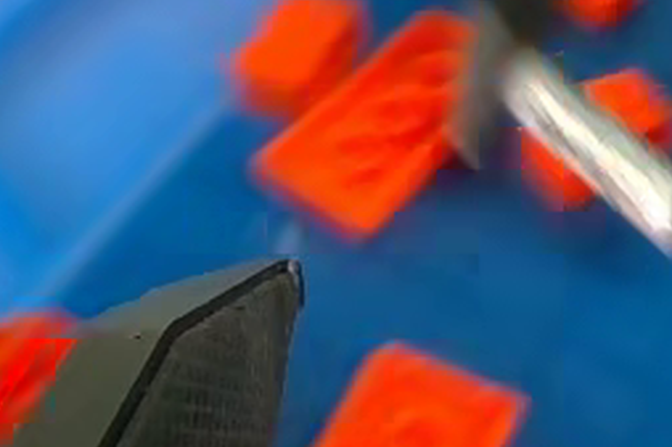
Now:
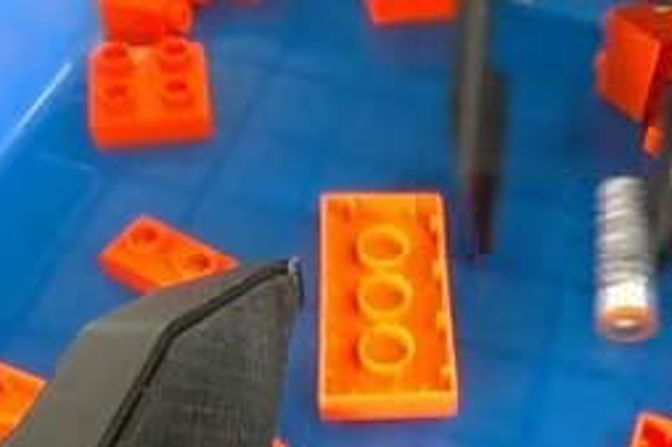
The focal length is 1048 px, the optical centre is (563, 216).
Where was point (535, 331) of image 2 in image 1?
out of view
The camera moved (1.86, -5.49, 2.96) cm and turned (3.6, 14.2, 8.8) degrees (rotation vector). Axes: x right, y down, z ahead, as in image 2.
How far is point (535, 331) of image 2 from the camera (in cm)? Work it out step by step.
In image 1: out of view, so can't triangulate
Estimated depth ≈ 25.7 cm
